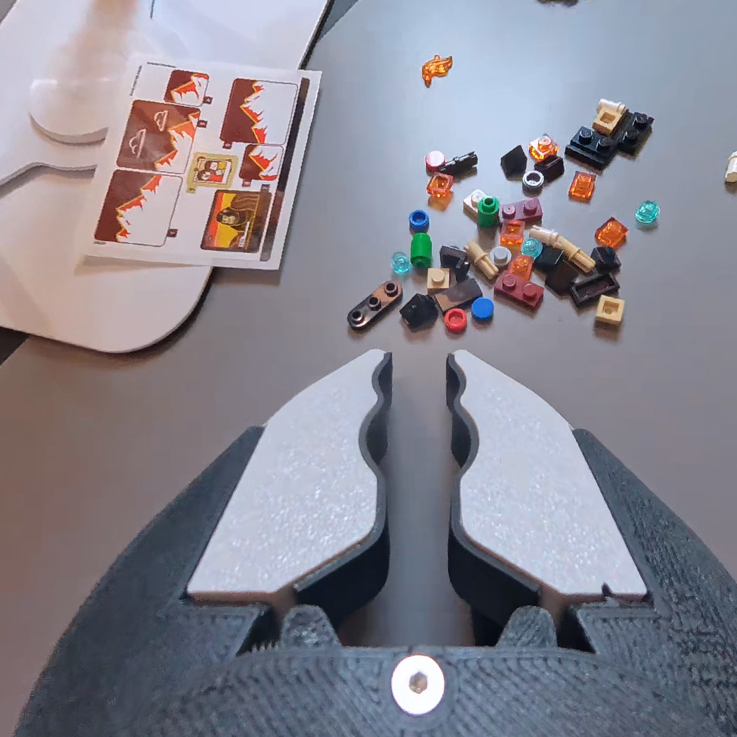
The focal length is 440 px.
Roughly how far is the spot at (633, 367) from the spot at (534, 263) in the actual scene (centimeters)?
5.0 centimeters
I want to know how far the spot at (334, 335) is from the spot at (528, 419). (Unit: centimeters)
8.9 centimeters
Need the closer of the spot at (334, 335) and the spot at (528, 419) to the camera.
the spot at (528, 419)
